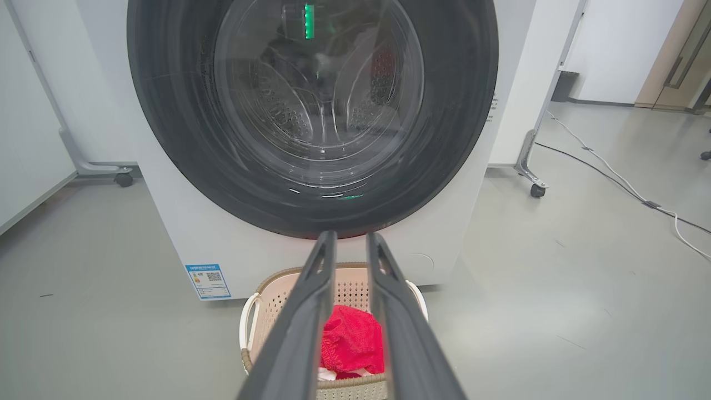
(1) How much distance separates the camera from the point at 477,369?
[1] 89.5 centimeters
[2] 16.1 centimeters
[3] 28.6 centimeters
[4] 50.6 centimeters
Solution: 4
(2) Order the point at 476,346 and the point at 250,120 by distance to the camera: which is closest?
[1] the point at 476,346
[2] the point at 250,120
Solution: 2
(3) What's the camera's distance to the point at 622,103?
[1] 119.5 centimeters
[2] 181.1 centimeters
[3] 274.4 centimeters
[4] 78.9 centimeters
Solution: 3
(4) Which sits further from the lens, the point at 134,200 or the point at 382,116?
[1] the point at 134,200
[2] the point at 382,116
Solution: 1
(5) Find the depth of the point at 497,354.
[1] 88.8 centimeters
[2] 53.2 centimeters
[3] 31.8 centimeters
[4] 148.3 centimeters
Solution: 2
